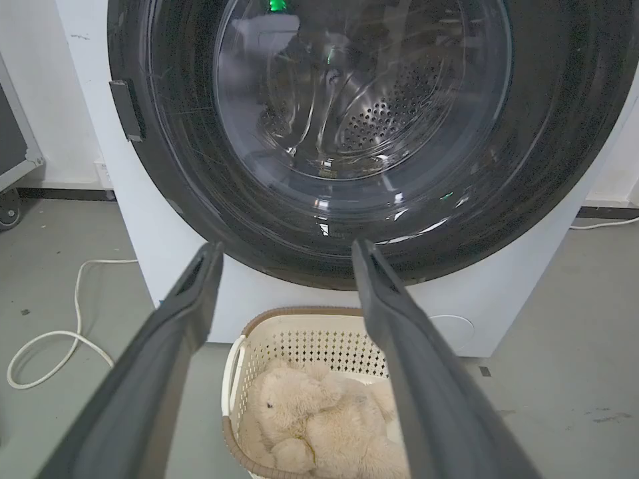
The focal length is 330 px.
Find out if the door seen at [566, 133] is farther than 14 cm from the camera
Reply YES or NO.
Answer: YES.
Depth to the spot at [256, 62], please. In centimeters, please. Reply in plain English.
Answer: The range from the camera to the spot at [256, 62] is 34.5 cm.
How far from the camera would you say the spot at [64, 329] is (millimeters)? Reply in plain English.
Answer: The spot at [64, 329] sits 649 mm from the camera.
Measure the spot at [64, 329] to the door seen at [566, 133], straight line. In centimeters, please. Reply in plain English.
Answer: The real-world distance between the spot at [64, 329] and the door seen at [566, 133] is approximately 89.6 cm.
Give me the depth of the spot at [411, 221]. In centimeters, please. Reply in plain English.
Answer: Measured from the camera, the spot at [411, 221] is 40.8 cm away.
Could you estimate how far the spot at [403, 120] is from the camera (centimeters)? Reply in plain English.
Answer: The spot at [403, 120] sits 39.6 cm from the camera.
